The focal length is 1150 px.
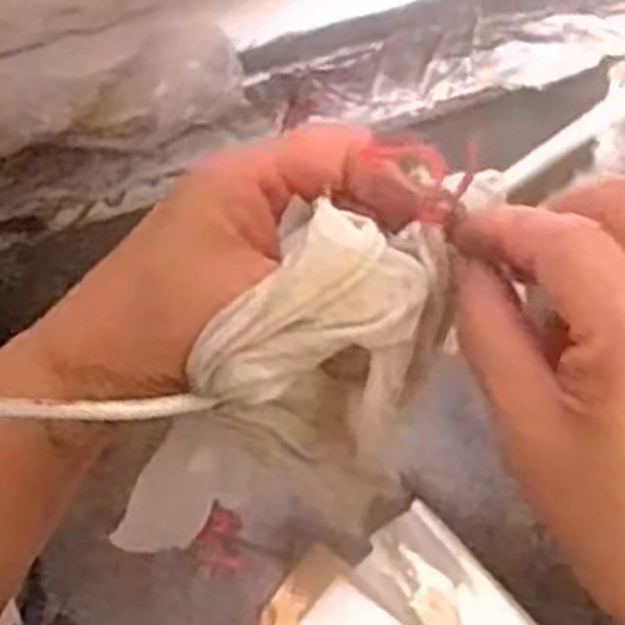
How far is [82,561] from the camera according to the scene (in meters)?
0.798

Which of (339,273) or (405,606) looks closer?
(339,273)

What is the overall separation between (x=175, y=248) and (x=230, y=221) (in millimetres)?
18

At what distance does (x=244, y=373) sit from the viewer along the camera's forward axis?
317mm

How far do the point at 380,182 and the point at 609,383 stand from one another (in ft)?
0.320

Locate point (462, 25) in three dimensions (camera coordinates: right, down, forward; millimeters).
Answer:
(82, -159, 643)

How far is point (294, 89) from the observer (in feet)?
2.049

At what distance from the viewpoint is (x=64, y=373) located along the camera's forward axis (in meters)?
0.328

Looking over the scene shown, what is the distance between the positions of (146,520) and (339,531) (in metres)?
0.460

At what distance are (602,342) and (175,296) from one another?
0.380ft

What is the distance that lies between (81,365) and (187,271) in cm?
4.1

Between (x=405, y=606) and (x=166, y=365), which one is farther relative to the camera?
(x=405, y=606)

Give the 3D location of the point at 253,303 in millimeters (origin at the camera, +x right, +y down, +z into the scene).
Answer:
(-16, -2, 313)

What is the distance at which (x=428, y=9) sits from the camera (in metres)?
0.659

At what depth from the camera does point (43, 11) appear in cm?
51.7

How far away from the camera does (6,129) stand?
0.589 m

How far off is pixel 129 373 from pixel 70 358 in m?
0.018

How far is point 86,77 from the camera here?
59.7 centimetres

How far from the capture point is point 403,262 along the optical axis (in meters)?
0.328

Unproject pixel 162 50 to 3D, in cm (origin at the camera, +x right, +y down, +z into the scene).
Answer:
(-7.6, -13.3, 57.5)
